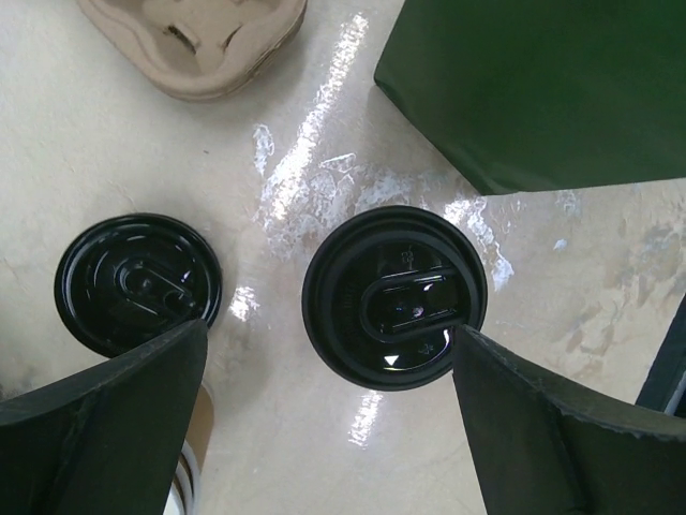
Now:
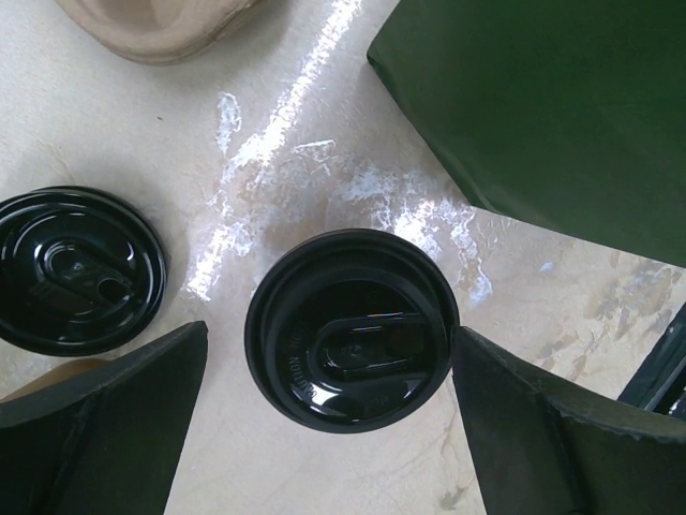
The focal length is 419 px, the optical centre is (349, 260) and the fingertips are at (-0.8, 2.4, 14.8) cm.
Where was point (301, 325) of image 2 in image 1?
[350, 287]
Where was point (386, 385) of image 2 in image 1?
[430, 335]
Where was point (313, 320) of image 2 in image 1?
[360, 281]
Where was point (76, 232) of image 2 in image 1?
[143, 253]
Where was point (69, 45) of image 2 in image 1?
[131, 102]
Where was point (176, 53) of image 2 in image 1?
[223, 89]
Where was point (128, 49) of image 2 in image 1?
[186, 91]
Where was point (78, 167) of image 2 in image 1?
[141, 201]
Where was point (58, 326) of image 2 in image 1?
[133, 338]
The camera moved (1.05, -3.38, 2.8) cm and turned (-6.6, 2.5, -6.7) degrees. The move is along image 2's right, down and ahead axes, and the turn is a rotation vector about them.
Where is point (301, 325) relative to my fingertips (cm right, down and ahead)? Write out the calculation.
Same point in image 1: (350, 287)
Lens distortion: small
Without the rotation = (350, 287) rotated by (6.6, -2.5, 6.7) degrees = (331, 238)
Shift in y = 238 - 325 = -87 px
Pixels from centre = 238 - 260 = -22 px
Depth = (focal length · move down - pixels from centre · move ahead) / shift = (419 · (-3.38) - (-22) · 2.8) / (-87) = (-1416.22 - (-61.6)) / (-87) = -1354.62 / (-87) = 15.6 cm
Right of the camera = (x - centre x) · depth / focal length = (301 - 349) · 15.6 / 419 = -1.8 cm
Down from the camera = (y - centre y) · depth / focal length = (325 - 260) · 15.6 / 419 = 2.4 cm
From the fingertips = (right, down, depth) - fingertips = (-1.8, 2.4, 15.6) - (-0.8, 2.4, 14.8) = (-1.0, 0.0, 0.8) cm
If I closed now, would that point be between the fingertips? maybe
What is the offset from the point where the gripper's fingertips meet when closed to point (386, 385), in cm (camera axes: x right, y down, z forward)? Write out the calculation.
Same point in image 1: (430, 335)
Lens distortion: small
Without the rotation = (430, 335) rotated by (6.6, -2.5, 6.7) degrees = (404, 293)
Shift in y = 293 - 385 = -92 px
Pixels from centre = 293 - 260 = 33 px
Depth = (focal length · move down - pixels from centre · move ahead) / shift = (419 · (-3.38) - 33 · 2.8) / (-92) = (-1416.22 - 92.4) / (-92) = -1508.62 / (-92) = 16.4 cm
Right of the camera = (x - centre x) · depth / focal length = (386 - 349) · 16.4 / 419 = 1.4 cm
Down from the camera = (y - centre y) · depth / focal length = (385 - 260) · 16.4 / 419 = 4.9 cm
From the fingertips = (right, down, depth) - fingertips = (1.4, 4.9, 16.4) - (-0.8, 2.4, 14.8) = (2.2, 2.5, 1.6) cm
If I closed now, would that point be between the fingertips? no
